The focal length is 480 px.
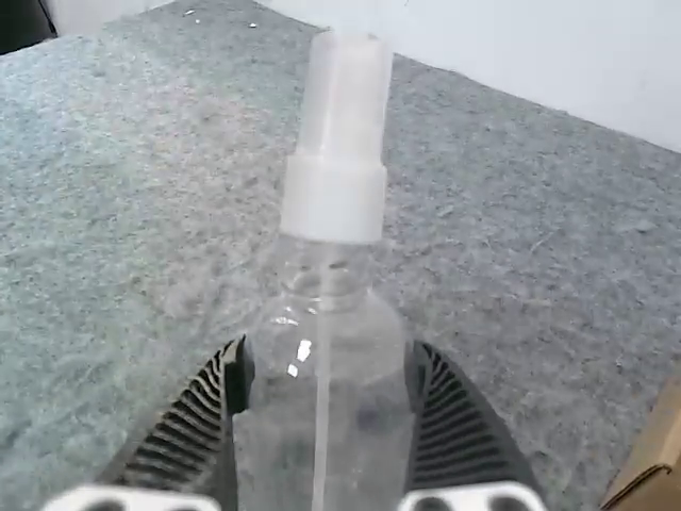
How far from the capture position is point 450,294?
0.861ft

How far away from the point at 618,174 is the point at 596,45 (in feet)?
0.34

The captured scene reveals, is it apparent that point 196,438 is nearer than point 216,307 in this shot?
Yes

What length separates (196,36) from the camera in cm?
47.1

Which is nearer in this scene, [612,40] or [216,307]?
[216,307]

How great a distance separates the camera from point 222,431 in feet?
0.31

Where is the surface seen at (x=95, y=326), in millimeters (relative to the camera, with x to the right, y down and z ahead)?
(-130, 36, 245)

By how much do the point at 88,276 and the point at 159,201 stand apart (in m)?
0.07

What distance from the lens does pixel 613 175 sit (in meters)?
0.34

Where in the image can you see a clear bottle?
(325,421)

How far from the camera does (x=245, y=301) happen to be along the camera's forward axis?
0.26 m

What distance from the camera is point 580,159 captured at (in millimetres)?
347

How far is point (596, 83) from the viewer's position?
0.37 metres

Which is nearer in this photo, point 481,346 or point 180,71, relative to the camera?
point 481,346

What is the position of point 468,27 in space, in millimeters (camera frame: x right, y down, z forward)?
(101, -196, 412)

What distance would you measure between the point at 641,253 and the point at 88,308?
0.31m

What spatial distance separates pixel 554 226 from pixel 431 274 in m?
0.09

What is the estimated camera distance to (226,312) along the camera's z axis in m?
0.25
